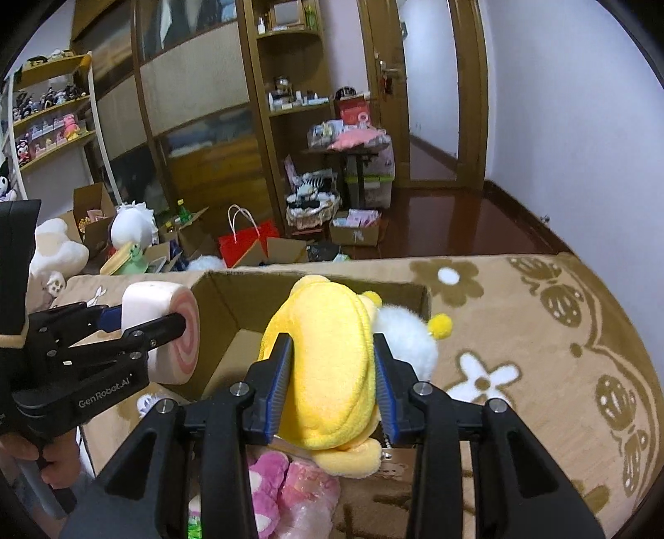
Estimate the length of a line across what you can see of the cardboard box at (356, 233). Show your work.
Physical size ~ 24.0 cm
Edges: (330, 234), (379, 233)
Apparent size = sqrt((379 - 330)**2 + (234 - 233)**2) = 49 px
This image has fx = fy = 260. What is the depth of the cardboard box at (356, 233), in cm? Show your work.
Distance from the camera = focal length * physical size / apparent size = 260 * 24.0 / 49 = 127.3 cm
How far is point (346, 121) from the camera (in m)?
1.39
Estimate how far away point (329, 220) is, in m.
1.26
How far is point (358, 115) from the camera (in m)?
1.37
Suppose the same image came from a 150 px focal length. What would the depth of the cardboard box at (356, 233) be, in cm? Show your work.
Distance from the camera = focal length * physical size / apparent size = 150 * 24.0 / 49 = 73.5 cm
